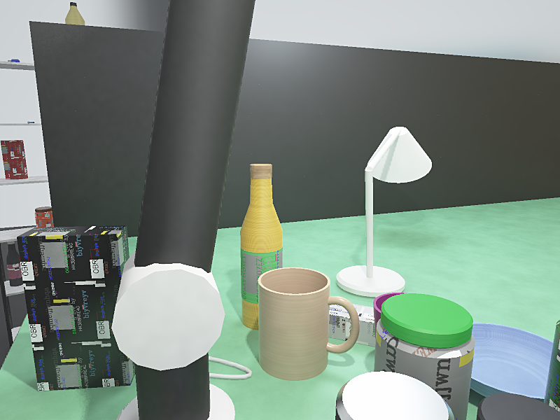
Input: What's the camera depth reading for the bottle near [258, 241]?
A. 542 mm
B. 895 mm
C. 1477 mm
D. 328 mm
Output: A
Input: Guess how far the mug near [298, 323] is from the lens.
A. 144 mm
B. 443 mm
C. 253 mm
D. 82 mm
Output: B
Input: How much larger is the depth of the box near [75, 304] than that of the jar near [428, 345]?
A. 40 mm
B. 115 mm
C. 57 mm
D. 81 mm
Output: B
